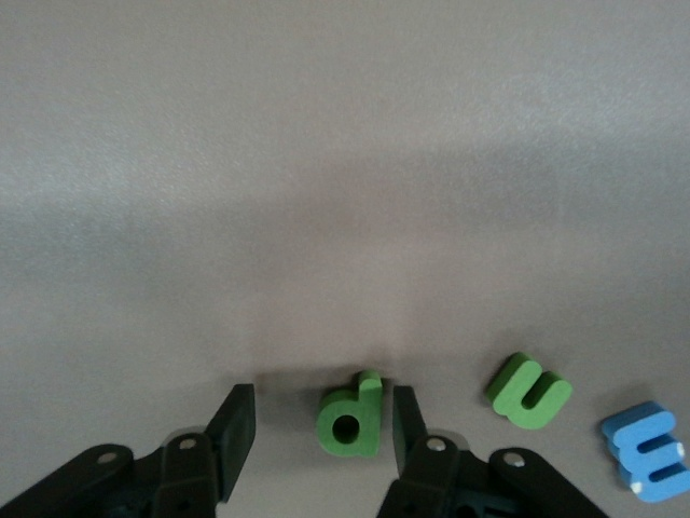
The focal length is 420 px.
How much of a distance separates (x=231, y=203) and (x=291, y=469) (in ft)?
0.36

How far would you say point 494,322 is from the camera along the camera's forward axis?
15.7 centimetres

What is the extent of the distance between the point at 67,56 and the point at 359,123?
0.331ft

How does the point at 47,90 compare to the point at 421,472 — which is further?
the point at 47,90

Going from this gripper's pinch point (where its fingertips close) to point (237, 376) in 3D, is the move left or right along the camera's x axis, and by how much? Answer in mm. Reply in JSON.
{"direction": "left", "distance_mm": 32}

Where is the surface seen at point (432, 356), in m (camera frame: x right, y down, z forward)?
(0.032, 0.035, 0.160)

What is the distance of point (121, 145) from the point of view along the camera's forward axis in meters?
0.14

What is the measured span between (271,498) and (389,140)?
0.15 meters

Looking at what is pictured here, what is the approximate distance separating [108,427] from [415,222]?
144 millimetres

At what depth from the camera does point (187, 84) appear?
14.2cm

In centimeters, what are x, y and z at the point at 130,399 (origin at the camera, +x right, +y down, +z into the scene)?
(-8.5, 5.3, 16.3)

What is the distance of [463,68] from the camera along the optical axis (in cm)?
14.1

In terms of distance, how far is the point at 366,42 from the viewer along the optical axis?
0.456ft

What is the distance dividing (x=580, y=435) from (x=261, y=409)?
128 millimetres

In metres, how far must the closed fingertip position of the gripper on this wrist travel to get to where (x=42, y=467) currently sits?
0.12

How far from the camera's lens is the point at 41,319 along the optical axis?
0.16 meters

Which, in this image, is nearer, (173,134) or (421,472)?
(421,472)

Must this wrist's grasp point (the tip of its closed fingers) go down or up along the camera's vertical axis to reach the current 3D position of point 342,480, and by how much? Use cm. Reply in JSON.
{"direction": "down", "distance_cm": 2.6}

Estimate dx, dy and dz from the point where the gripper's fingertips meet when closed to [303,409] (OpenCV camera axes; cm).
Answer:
(-0.7, -0.5, -0.1)

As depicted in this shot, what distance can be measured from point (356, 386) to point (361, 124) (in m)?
0.10

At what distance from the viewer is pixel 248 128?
0.14m

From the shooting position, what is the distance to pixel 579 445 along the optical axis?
0.17m

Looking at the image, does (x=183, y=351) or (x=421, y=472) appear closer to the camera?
(x=421, y=472)

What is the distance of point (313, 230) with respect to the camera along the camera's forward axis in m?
0.15

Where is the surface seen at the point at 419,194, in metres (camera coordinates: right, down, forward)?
(0.025, -0.024, 0.148)
